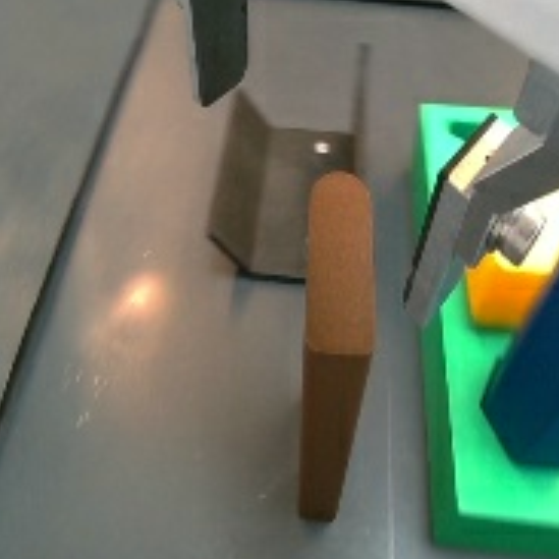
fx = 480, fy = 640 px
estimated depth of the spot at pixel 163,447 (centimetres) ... 30.2
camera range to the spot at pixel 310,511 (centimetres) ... 26.9
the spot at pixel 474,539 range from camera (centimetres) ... 25.8
